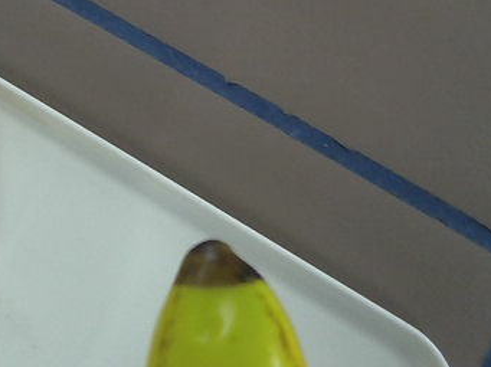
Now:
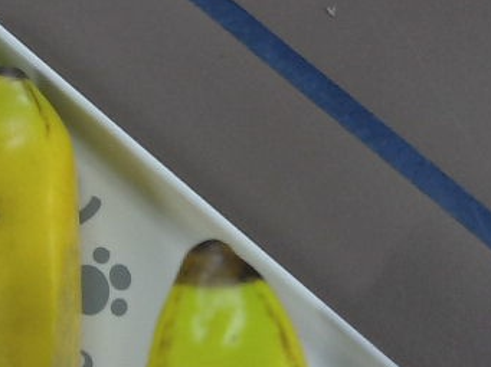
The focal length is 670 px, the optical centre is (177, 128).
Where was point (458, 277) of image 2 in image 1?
[161, 93]
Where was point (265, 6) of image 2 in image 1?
out of view
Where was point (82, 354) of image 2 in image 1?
out of view
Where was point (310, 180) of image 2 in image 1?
[63, 52]
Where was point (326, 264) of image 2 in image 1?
[77, 99]
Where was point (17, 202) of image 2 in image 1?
out of view
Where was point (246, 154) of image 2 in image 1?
[22, 44]
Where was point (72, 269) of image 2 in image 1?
out of view
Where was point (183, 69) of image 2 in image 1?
out of view
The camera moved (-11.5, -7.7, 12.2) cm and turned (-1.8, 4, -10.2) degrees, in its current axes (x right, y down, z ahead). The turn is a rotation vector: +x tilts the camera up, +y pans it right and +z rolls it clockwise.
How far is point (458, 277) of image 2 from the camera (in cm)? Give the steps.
In image 1: (161, 93)
Lens distortion: small
Corrected for the turn = (161, 93) rotated by (1.8, -4, 10.2) degrees = (123, 65)
Shift in x = 123 - 458 = -335 px
Pixels from centre = 123 - 177 = -54 px
Depth = (focal length * move right - pixels from centre * move ahead) / shift = (670 * (-11.5) - (-54) * 12.2) / (-335) = (-7705 - (-658.8)) / (-335) = -7046.2 / (-335) = 21.0 cm
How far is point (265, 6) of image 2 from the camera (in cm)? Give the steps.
In image 1: out of view, so can't triangulate
Estimated depth ~ 22.3 cm
